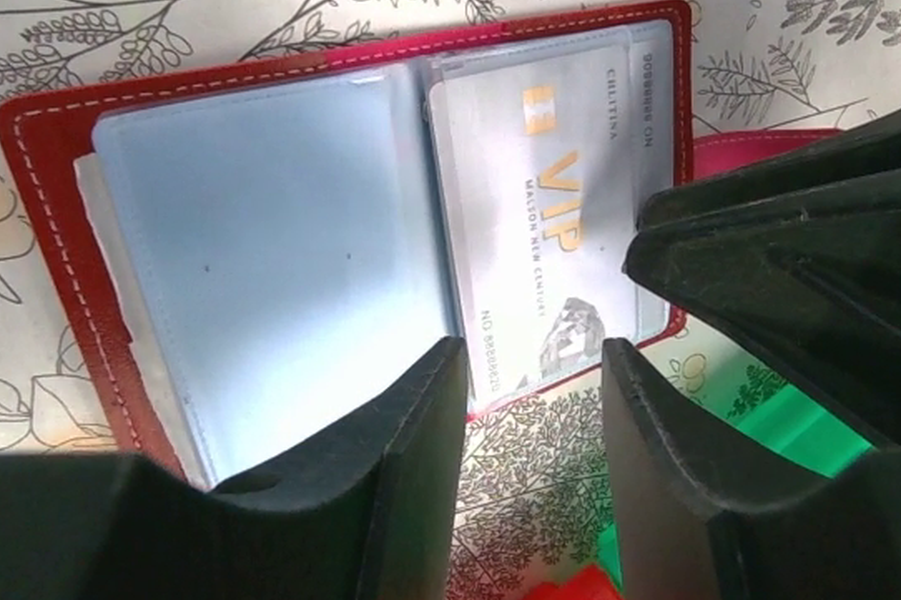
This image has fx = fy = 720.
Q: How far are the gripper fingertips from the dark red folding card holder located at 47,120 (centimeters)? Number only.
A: 10.0
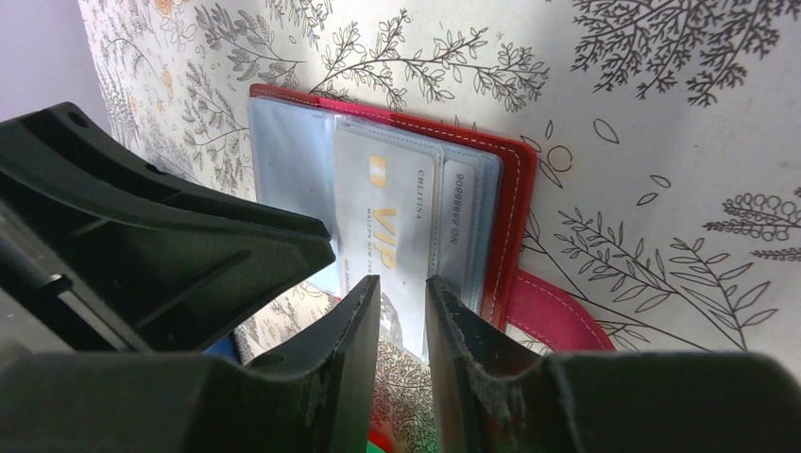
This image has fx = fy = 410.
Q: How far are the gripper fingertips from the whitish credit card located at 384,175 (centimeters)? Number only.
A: 4.0
